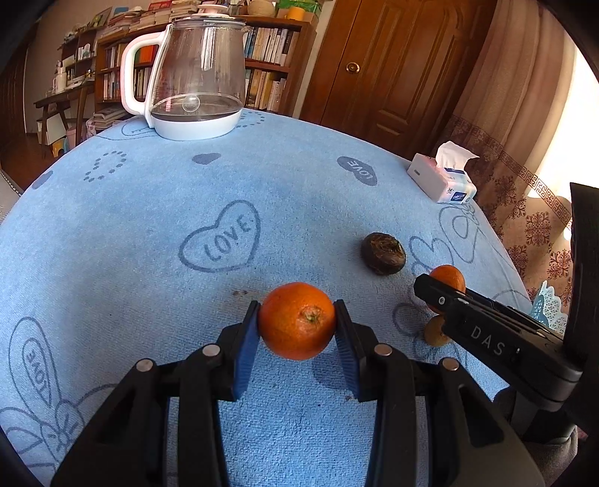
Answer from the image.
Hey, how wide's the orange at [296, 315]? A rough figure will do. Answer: 4 cm.
